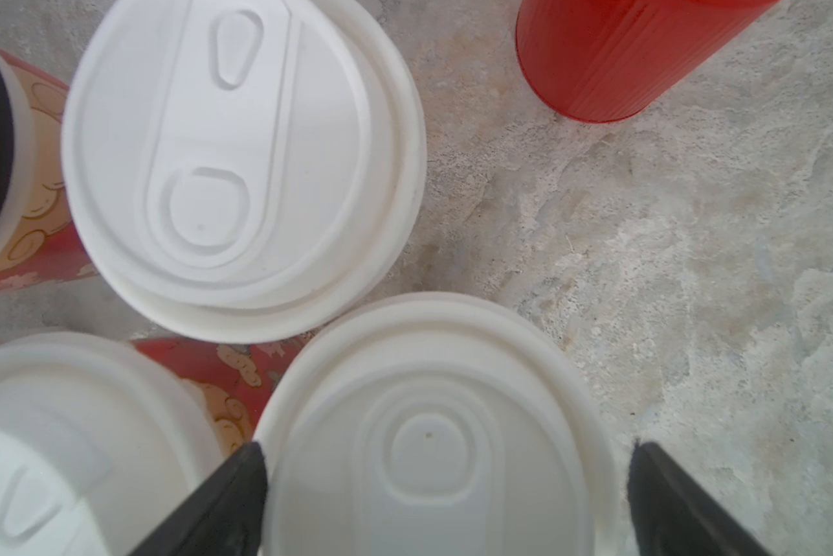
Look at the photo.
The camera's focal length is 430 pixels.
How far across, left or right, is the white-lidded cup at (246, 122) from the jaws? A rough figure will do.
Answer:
left by 2 in
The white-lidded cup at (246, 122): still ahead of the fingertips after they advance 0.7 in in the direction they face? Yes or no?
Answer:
yes
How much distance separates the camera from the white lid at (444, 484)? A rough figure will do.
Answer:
3 in
